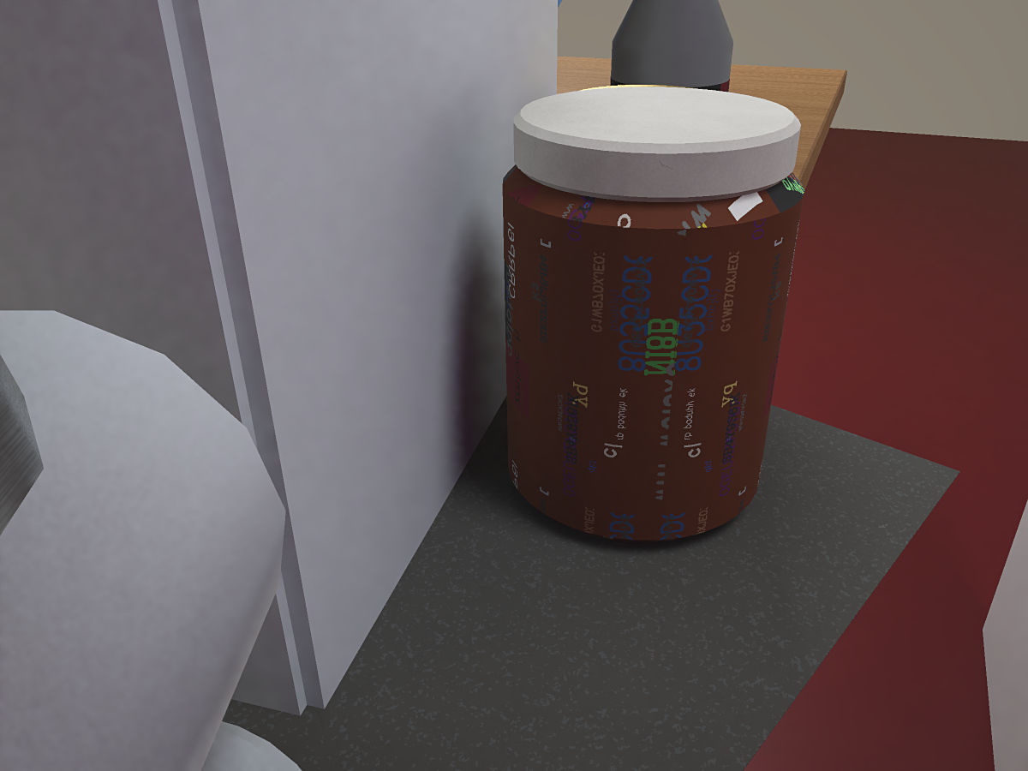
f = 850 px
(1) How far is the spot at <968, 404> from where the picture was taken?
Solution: 194.3 cm
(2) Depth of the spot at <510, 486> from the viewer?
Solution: 29.9 cm
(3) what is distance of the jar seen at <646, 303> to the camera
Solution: 22.5 cm
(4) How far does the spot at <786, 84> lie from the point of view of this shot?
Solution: 96.7 cm
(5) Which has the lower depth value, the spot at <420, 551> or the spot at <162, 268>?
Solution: the spot at <162, 268>
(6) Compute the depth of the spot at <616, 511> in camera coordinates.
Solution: 25.9 cm
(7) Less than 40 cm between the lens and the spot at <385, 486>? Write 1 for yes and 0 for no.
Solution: 1
